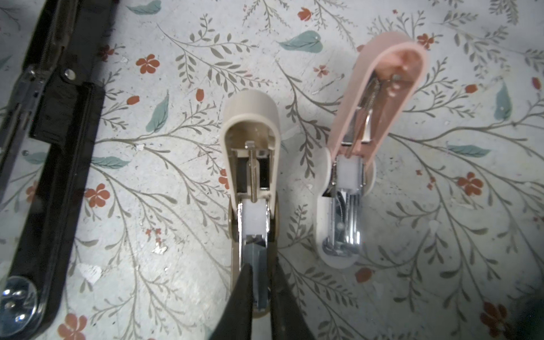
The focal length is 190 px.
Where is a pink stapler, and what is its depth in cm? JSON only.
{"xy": [390, 67], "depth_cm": 7.4}
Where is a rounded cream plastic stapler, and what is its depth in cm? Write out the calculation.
Location: (252, 203)
Opposite edges: (229, 203), (277, 203)
Size in pixels = 277 - 229 = 48 px
True size ≈ 2.6 cm
Distance = focal length × true size / size in pixels = 190 × 2.6 / 48 = 10.3 cm
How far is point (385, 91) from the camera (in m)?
0.083
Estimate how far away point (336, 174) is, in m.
0.109
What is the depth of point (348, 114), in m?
0.088
